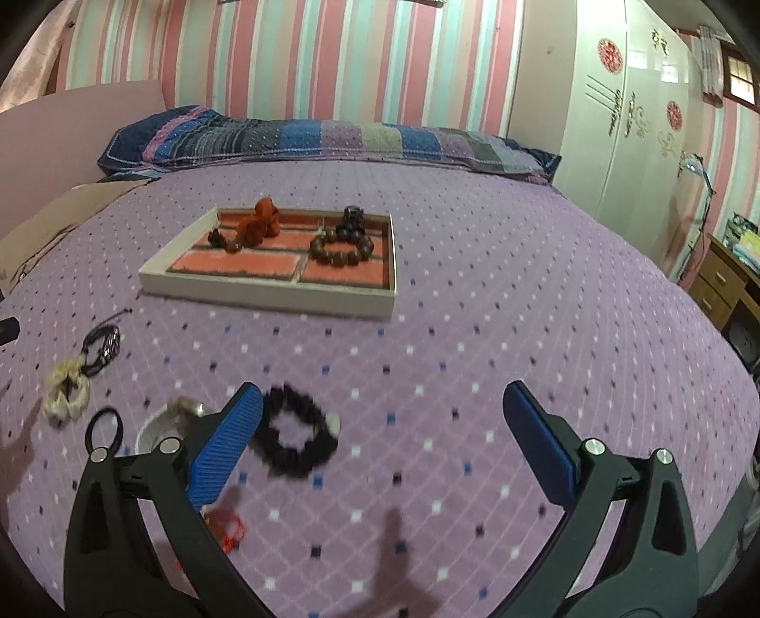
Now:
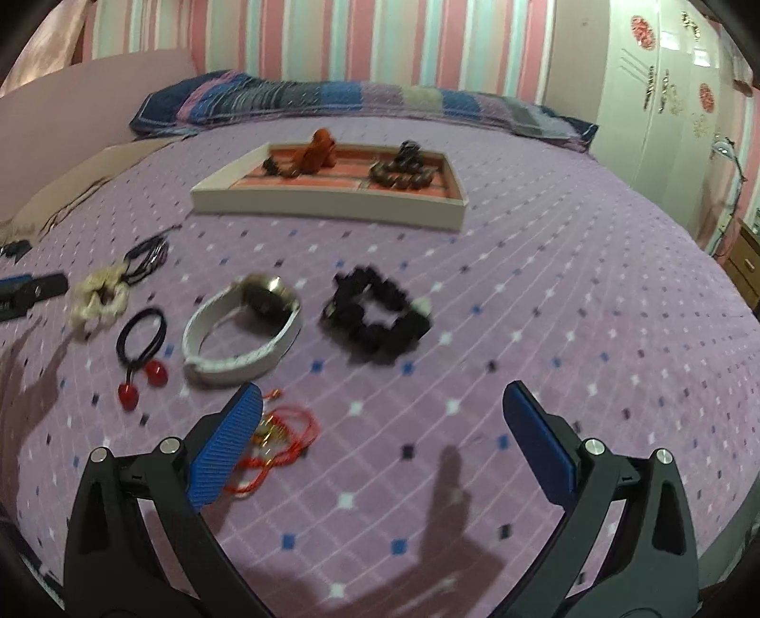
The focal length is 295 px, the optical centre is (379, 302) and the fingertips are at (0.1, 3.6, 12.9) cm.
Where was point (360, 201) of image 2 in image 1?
[290, 294]
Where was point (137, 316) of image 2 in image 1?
[98, 413]
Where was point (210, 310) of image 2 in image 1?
[154, 423]
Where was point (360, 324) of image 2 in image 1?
[274, 446]
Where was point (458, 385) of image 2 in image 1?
[362, 497]
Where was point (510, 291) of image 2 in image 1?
[430, 392]
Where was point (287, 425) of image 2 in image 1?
[221, 525]
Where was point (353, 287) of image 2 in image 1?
[271, 403]
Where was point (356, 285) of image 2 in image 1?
[273, 402]
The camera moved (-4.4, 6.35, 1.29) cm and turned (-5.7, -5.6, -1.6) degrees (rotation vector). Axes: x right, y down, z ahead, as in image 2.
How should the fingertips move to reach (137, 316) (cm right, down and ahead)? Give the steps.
Match in image 1: (98, 413)
Lens distortion: too large to triangulate
Depth ≈ 17.3 cm
Right of the camera ≈ -19.0 cm
Down from the camera ≈ 1.1 cm
Offset = (right, down, depth) − fingertips = (-19.0, 1.1, 17.3) − (0.1, 3.6, 12.9) = (-19.1, -2.5, 4.4) cm
Would the fingertips close on that exact spot? no
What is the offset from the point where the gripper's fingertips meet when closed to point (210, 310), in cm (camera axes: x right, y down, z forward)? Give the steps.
Match in image 1: (154, 423)
Lens distortion: too large to triangulate
Depth ≈ 16.6 cm
Right of the camera ≈ -10.8 cm
Down from the camera ≈ 0.5 cm
Offset = (right, down, depth) − fingertips = (-10.8, 0.5, 16.6) − (0.1, 3.6, 12.9) = (-10.9, -3.1, 3.7) cm
Would the fingertips close on that exact spot? no
